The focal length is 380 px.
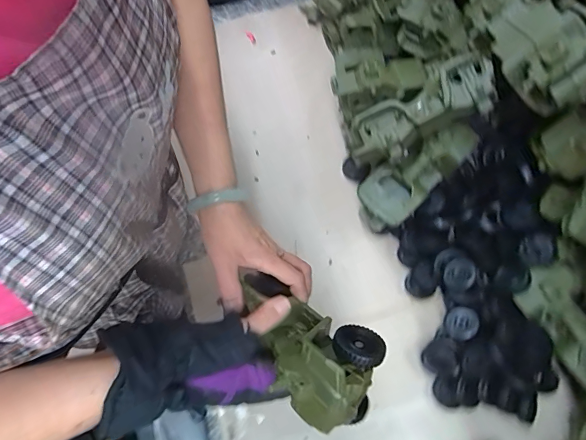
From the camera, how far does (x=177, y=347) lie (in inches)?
11.98

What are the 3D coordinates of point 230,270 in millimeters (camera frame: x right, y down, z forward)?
(-61, 50, 364)

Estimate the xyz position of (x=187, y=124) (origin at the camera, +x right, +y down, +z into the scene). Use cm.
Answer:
(-10.5, -9.4, 37.7)

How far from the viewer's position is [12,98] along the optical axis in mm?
160

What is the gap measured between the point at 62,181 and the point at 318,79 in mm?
579

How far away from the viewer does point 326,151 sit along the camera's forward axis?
64.7 centimetres

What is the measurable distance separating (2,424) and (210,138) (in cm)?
28.0

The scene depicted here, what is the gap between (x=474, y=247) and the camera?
545mm

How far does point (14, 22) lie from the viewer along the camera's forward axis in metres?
0.165

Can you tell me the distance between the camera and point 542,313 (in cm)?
52.3

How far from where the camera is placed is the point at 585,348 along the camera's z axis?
0.495m

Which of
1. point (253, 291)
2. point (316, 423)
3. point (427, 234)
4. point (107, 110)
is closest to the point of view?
point (107, 110)

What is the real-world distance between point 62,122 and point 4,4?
0.053 meters

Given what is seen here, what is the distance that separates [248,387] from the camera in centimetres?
33.0

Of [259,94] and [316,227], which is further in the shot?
[259,94]

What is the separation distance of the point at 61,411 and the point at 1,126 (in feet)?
0.689

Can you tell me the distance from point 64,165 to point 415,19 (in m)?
0.538

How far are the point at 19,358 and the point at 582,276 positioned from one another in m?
0.686

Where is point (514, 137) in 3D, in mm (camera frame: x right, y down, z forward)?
(308, -115, 558)

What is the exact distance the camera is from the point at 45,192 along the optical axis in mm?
184

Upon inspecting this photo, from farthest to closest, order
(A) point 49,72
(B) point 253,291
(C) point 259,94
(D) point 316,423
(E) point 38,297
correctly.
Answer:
(C) point 259,94 → (B) point 253,291 → (D) point 316,423 → (E) point 38,297 → (A) point 49,72

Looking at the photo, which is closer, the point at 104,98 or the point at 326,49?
the point at 104,98

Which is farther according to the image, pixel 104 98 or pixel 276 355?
pixel 276 355
